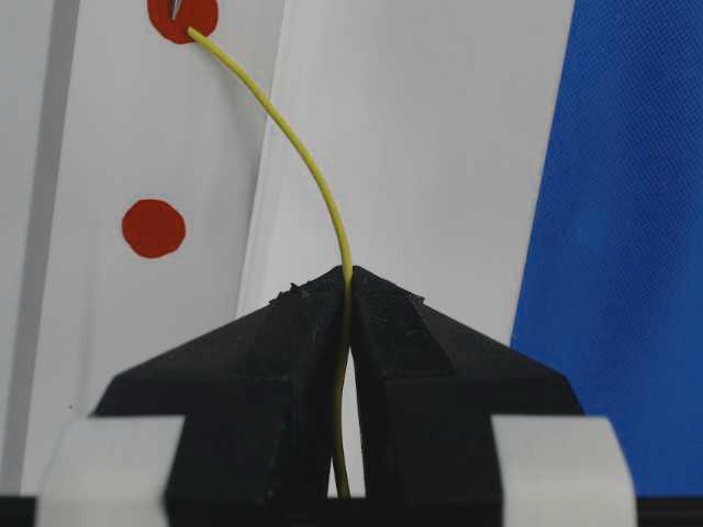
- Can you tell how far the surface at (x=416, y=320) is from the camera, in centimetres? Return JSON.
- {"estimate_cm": 11.1}
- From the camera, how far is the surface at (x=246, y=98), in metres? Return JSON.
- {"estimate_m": 0.192}
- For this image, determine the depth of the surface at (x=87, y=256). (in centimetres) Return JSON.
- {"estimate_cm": 19.7}
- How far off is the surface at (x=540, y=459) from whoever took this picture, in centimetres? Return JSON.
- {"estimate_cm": 6.6}
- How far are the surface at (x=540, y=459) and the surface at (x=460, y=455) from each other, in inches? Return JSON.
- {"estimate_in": 0.3}
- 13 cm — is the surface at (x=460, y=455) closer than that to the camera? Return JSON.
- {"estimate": true}
